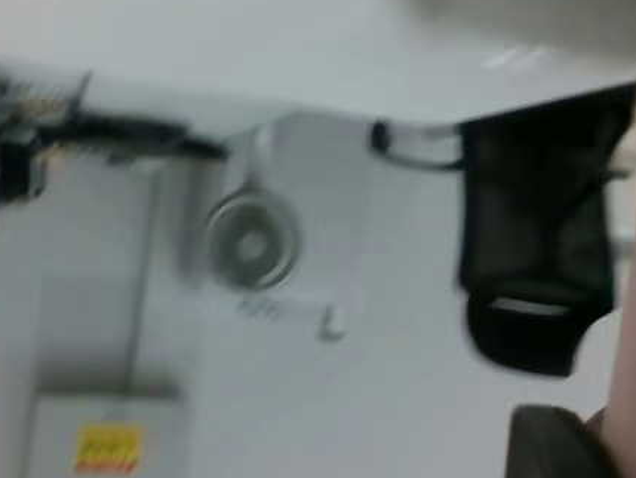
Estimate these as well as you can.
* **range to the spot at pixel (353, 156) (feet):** 10.1
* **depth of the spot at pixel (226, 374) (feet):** 10.6
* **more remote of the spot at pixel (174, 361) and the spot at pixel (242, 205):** spot at pixel (174, 361)
